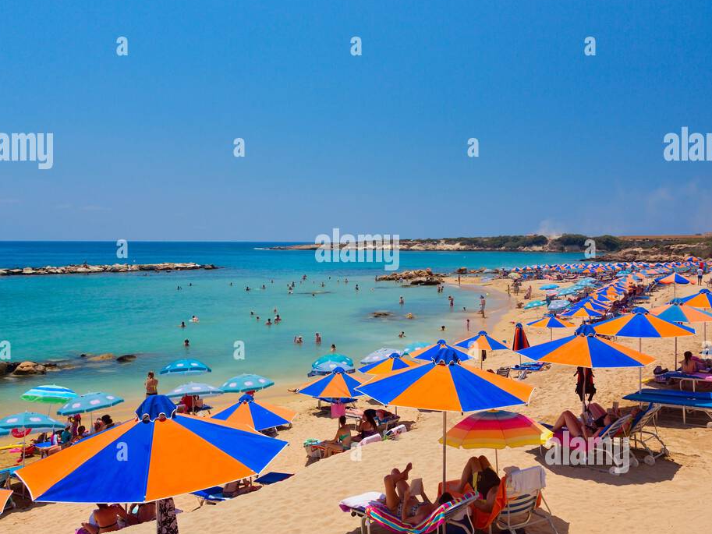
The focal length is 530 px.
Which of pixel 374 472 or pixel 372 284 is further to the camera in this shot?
pixel 372 284

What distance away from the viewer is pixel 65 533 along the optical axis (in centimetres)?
828

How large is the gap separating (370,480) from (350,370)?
27.0 ft

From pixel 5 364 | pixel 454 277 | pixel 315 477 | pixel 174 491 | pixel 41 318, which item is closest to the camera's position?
pixel 174 491

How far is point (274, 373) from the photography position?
20.8 metres

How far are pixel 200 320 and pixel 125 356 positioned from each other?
11.3 metres

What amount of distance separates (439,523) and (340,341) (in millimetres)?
22726

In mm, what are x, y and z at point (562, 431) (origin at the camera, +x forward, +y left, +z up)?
(8093, -3168, -2531)

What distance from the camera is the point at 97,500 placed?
3.28 m

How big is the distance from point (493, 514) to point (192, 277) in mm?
78677

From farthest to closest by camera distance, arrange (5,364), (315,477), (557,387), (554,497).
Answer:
(5,364) → (557,387) → (315,477) → (554,497)

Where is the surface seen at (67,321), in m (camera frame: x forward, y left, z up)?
(35.27, 19.10, -3.66)

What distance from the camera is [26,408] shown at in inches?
664

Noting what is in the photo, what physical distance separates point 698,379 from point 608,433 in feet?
14.6

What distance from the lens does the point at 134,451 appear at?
11.9 feet

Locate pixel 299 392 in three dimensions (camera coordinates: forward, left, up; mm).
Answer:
(12247, 1317, -2916)

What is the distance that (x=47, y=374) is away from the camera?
21100mm

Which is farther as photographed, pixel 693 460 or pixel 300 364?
pixel 300 364

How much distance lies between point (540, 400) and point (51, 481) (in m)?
11.3

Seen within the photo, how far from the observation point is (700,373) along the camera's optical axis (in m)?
11.3

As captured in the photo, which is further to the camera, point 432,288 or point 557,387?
point 432,288

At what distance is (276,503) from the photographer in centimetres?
722

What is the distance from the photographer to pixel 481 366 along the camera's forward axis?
16885mm
